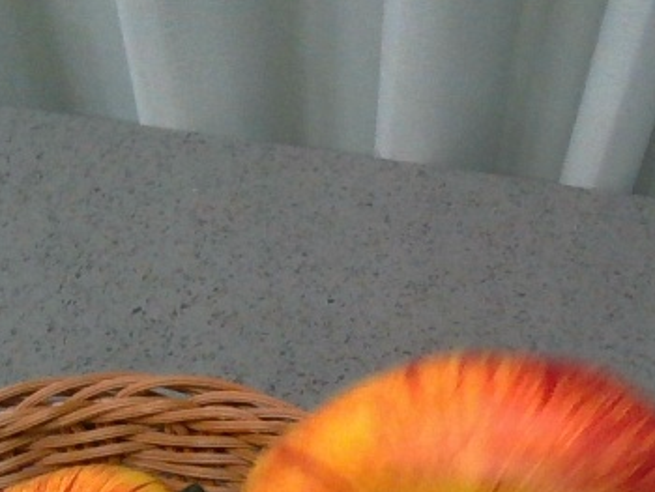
(1) between the spot at pixel (x=204, y=444) and the spot at pixel (x=34, y=206) which is further from camera
Solution: the spot at pixel (x=34, y=206)
(2) What distance separates the spot at pixel (x=622, y=292) from the camera?
Solution: about 13.4 inches
(3) How far away does the spot at pixel (x=51, y=23) sit from the point where this was shot?
Solution: about 17.7 inches
(4) What is the depth value of the spot at pixel (x=247, y=163)?
Solution: about 16.5 inches
(5) Can you tell how far the spot at pixel (x=201, y=240) is from the camera?
Solution: about 14.4 inches
(6) Estimate the distance from the camera to the spot at pixel (x=120, y=232).
Solution: about 14.5 inches
